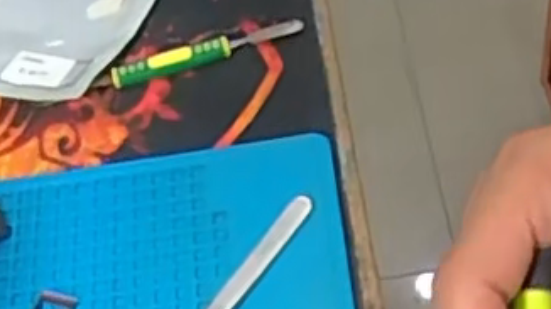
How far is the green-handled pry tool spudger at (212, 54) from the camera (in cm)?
44.0
